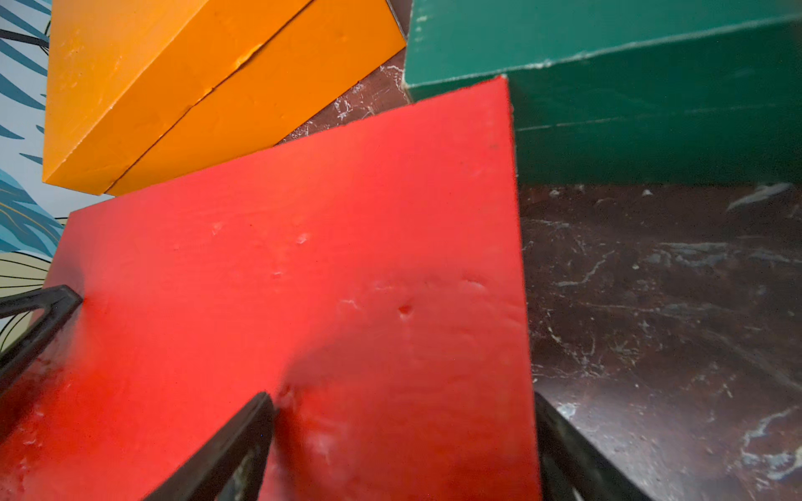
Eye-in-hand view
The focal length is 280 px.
### Range to the orange shoebox in cm? Round it. Just the number.
22

### Could you tell me how far to the left or right the orange shoebox is from the fingers in cm? Round it.
17 to the left

